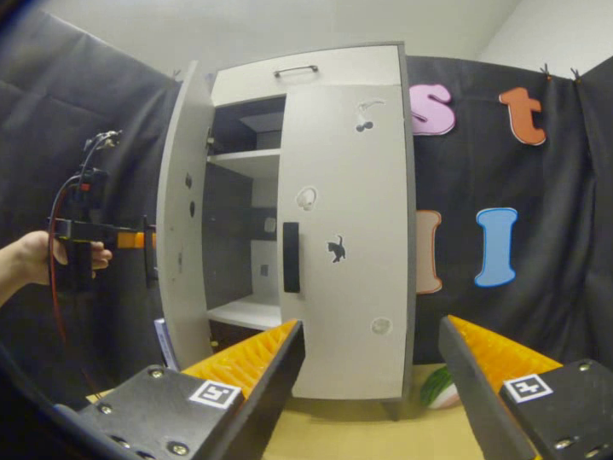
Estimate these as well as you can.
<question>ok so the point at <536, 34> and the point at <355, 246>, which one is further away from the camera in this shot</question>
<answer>the point at <536, 34></answer>
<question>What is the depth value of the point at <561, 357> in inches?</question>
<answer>26 in</answer>
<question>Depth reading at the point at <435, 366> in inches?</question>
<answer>34 in</answer>
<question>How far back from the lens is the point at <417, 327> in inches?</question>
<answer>35 in</answer>
